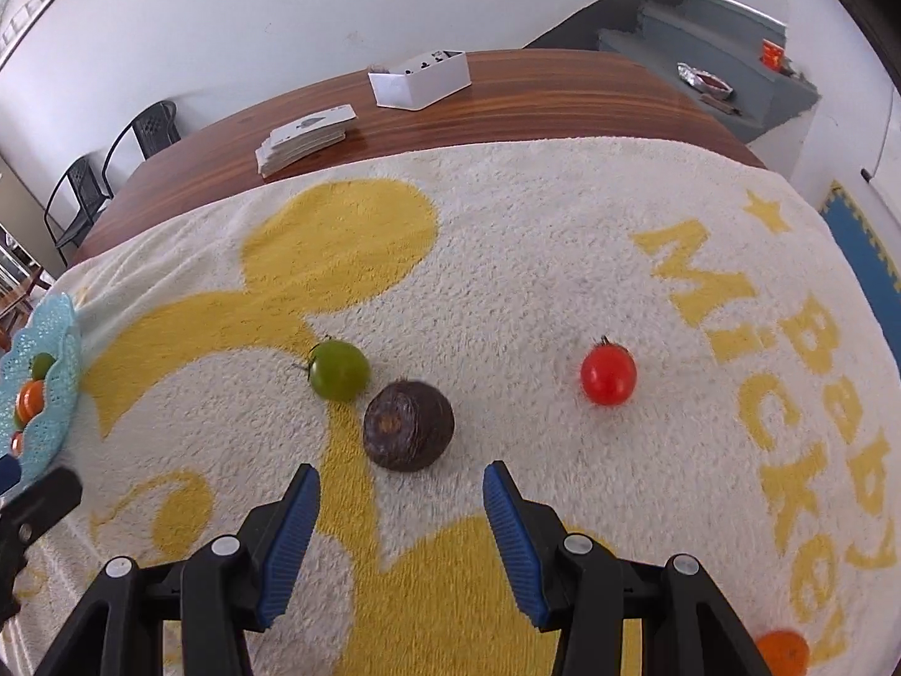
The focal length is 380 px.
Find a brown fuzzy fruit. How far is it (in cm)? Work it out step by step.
Pixel: (406, 421)
Edges: (408, 380), (408, 471)
Size in pixels = 471 - 380 = 91 px
Actual size: about 3.7 cm
Depth = focal length * actual size / size in pixels = 380 * 3.7 / 91 = 15.5 cm
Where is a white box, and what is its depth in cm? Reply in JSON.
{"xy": [424, 79], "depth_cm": 32.8}
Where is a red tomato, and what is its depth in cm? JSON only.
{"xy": [607, 368], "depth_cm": 14.6}
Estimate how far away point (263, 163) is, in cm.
33.8
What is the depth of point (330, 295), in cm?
22.8
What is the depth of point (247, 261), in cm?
26.8
